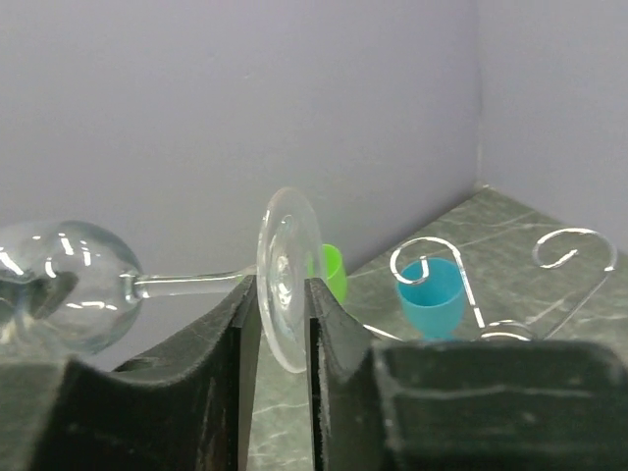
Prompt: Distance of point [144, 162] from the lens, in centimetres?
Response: 55.6 cm

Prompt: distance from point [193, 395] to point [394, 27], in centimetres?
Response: 69.6 cm

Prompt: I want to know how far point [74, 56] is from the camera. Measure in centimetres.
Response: 46.2 cm

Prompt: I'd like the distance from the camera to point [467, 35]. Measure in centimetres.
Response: 73.2 cm

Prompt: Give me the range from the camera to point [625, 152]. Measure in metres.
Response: 0.623 m

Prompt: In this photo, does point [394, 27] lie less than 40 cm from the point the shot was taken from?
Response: nope

